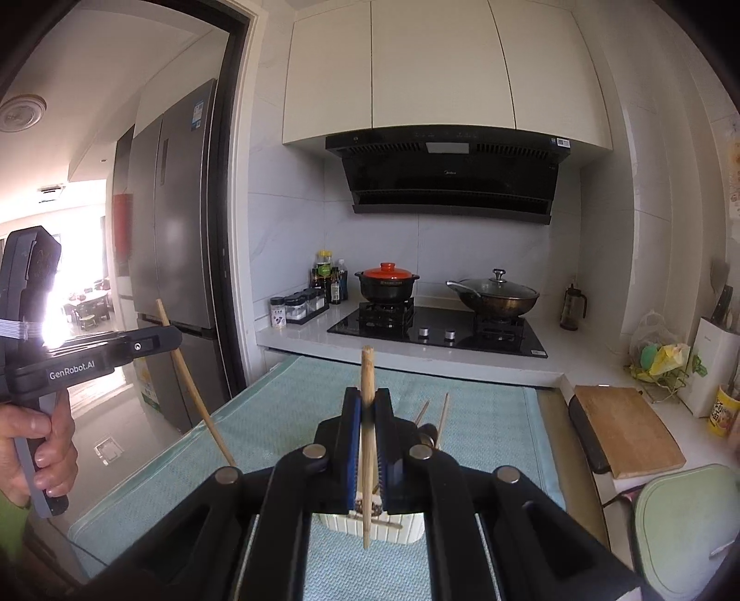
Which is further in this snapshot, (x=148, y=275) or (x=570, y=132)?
(x=148, y=275)

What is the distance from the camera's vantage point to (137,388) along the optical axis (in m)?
1.686

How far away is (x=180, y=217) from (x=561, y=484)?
1.435m

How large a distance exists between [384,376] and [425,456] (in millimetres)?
732

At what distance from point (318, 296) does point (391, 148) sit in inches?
26.87

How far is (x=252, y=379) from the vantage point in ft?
3.258

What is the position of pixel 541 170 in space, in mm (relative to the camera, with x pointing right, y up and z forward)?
(667, 568, 817)

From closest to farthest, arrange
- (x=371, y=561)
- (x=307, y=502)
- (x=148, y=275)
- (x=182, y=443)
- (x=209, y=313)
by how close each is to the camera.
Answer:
1. (x=307, y=502)
2. (x=371, y=561)
3. (x=182, y=443)
4. (x=209, y=313)
5. (x=148, y=275)

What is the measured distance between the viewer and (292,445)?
0.527m

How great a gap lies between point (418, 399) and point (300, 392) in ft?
1.015

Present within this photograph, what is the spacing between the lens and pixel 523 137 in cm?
68.0

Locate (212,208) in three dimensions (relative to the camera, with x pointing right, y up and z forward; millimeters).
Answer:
(-526, 382, 816)

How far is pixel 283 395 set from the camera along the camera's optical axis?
709 mm

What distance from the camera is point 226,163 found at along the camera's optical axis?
751 mm

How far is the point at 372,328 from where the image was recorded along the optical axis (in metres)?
1.022

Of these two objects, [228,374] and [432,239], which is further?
[432,239]

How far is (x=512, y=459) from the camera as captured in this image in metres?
0.465

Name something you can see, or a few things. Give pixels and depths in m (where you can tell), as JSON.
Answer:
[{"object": "wooden cutting board", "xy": [624, 430]}, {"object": "black gas hob", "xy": [440, 331], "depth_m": 0.973}, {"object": "fridge", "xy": [175, 222], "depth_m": 0.932}, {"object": "red-lidded pot", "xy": [387, 282], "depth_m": 1.016}, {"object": "lidded wok", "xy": [492, 293], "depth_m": 0.855}]
